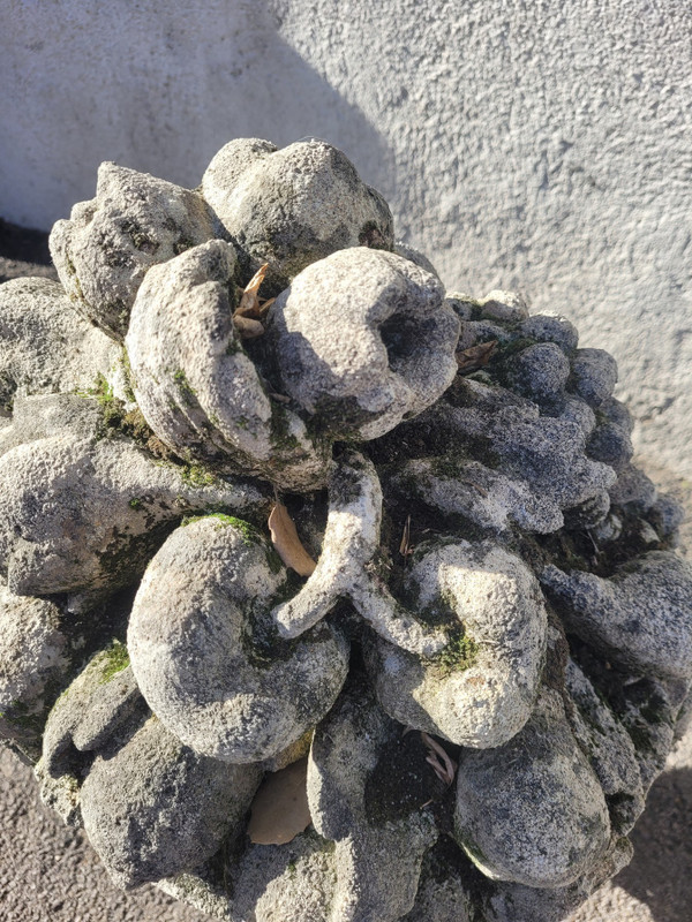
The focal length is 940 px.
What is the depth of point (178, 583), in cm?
40.3
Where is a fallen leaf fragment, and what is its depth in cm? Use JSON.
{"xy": [280, 806], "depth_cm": 47.8}
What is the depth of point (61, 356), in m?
0.523
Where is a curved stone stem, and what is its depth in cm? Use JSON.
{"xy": [353, 565], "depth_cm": 41.1}
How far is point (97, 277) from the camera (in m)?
0.430
